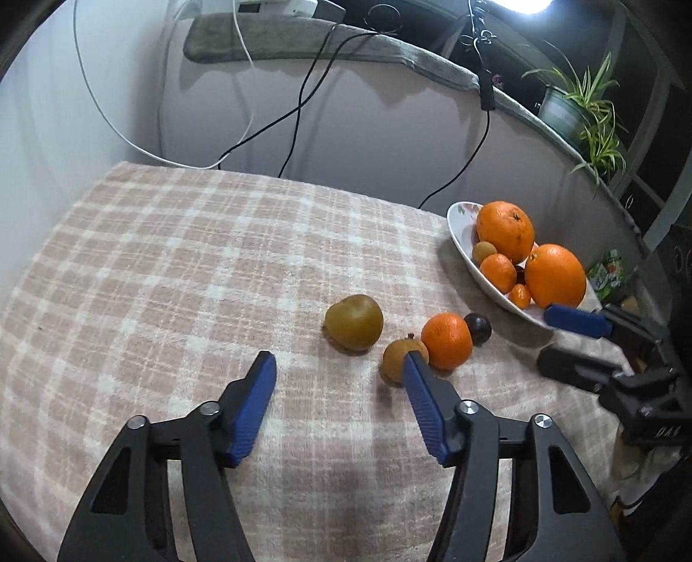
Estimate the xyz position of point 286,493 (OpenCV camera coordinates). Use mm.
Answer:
(-26, 97, 96)

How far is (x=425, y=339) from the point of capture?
15.6 cm

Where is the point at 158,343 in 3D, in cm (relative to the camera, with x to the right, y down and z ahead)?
(-10.5, 3.2, 12.4)

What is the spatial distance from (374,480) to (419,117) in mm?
433

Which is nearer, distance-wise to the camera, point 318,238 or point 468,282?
point 318,238

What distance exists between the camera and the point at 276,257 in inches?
7.44

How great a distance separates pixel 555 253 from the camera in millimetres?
186

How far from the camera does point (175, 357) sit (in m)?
0.123

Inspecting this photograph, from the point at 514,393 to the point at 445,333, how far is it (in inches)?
3.78

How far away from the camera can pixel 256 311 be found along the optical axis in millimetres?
158

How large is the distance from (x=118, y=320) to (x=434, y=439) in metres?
0.177

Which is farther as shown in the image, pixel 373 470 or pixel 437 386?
pixel 373 470

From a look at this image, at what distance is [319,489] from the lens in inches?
3.98

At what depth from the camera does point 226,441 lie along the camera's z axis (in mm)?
64

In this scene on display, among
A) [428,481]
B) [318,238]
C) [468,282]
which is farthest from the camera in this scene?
[468,282]

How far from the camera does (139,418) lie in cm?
6.0

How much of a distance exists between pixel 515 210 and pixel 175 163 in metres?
0.506

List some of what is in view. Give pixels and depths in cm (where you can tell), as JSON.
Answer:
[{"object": "green packet", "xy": [610, 275]}, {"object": "mandarin", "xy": [446, 340], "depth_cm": 14.7}, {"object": "green-brown fruit", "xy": [354, 322], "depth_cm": 14.4}, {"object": "floral white plate", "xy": [461, 236]}, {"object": "small brown fruit", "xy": [400, 359]}, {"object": "potted spider plant", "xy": [580, 113]}]
